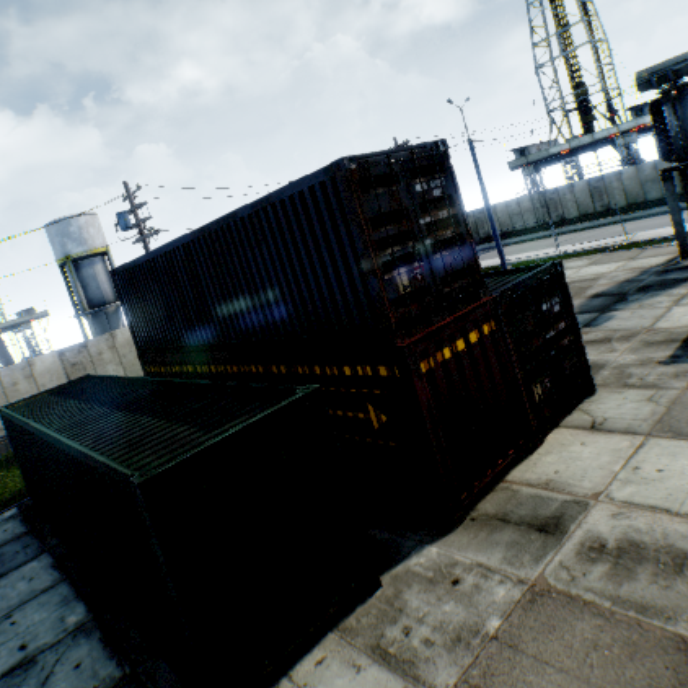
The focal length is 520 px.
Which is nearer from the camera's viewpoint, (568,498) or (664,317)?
(568,498)

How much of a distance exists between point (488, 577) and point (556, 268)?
6.48m

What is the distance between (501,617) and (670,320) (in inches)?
448

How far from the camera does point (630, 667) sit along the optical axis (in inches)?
222

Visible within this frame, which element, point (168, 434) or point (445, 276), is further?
point (445, 276)

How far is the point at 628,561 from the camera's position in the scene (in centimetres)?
693

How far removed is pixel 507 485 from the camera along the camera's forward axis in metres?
9.32

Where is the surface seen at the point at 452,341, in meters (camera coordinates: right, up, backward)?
(1.78, 0.11, -8.78)

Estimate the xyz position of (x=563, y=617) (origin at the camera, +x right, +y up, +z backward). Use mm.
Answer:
(2479, -3043, -6438)

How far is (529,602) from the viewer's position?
267 inches

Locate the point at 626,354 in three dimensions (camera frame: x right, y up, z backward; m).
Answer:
(6.97, -0.16, -13.26)

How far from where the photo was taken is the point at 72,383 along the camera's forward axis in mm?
16103

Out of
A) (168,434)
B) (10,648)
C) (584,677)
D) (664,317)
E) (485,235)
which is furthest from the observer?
(485,235)

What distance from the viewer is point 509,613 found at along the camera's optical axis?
671cm

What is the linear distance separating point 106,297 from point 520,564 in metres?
41.3

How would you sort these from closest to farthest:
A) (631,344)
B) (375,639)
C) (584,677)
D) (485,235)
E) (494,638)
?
(584,677) → (494,638) → (375,639) → (631,344) → (485,235)

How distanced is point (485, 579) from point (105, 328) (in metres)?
41.4

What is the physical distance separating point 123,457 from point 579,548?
244 inches

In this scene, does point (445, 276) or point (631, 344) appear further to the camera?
point (631, 344)

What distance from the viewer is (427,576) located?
7.75 meters

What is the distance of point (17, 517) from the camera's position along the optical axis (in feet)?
49.0

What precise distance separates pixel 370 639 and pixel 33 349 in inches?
3386

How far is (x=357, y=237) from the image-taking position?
7.95 meters
